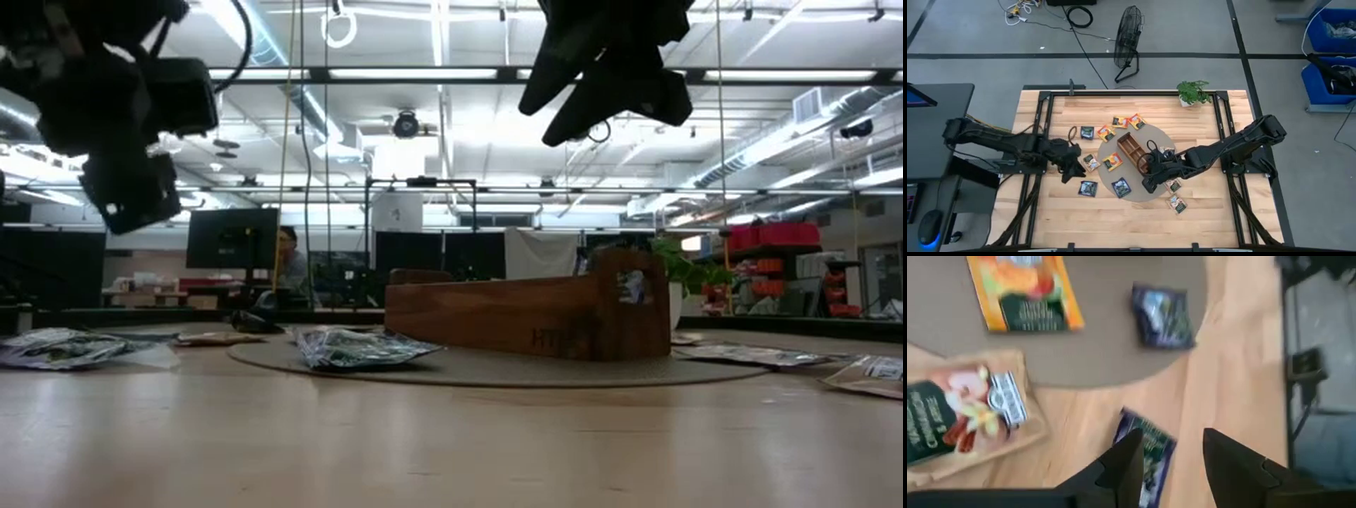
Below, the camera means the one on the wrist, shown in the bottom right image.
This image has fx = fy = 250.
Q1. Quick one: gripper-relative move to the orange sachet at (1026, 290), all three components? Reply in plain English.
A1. 4.0 in left, 2.6 in up and 3.8 in forward from the fingertips.

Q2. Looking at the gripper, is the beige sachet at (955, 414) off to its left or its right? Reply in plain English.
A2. My answer: left.

